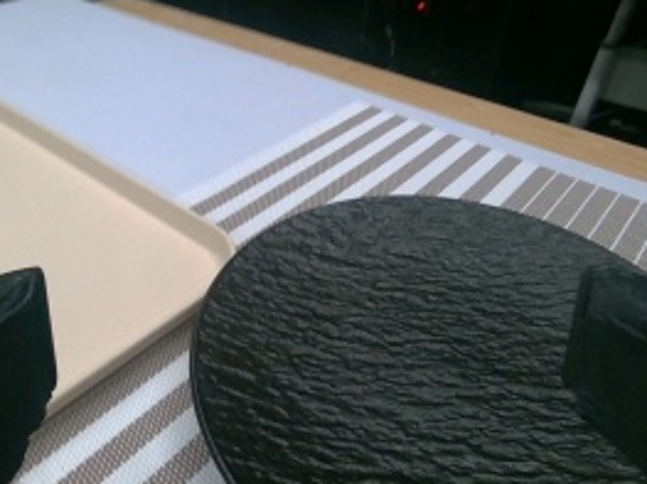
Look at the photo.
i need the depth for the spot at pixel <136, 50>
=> 516mm.
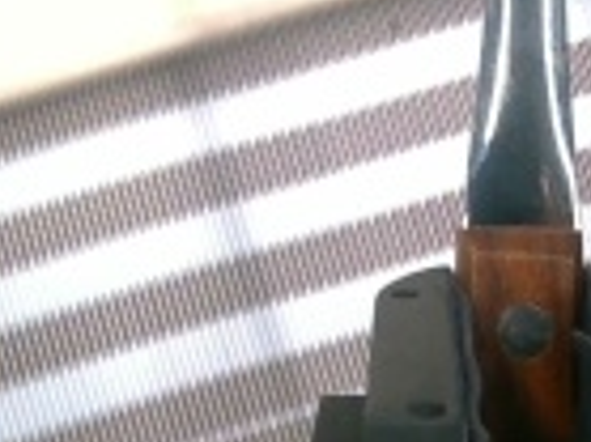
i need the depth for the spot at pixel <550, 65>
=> 92mm.
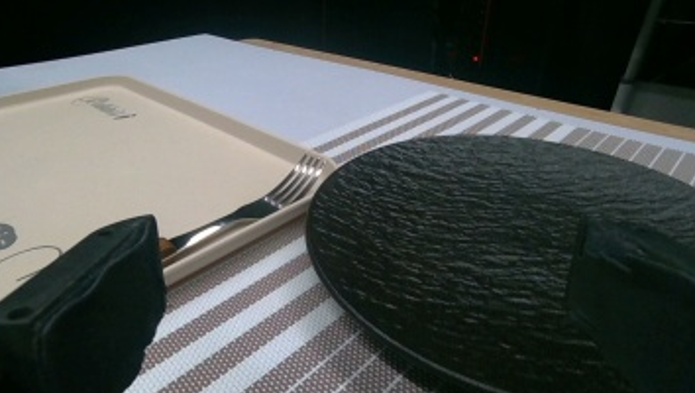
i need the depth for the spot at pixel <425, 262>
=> 203mm.
